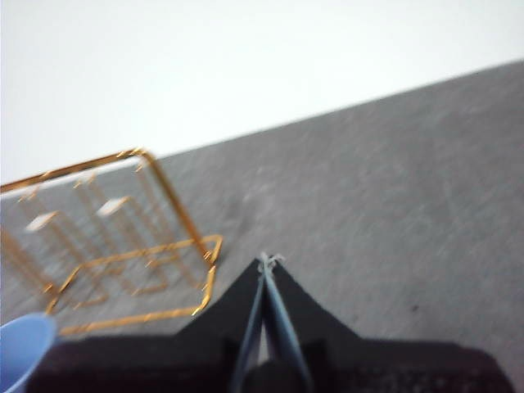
> how far the light blue cup at [28, 336] from gripper fingers
(in inches) Leave out the unit.
11
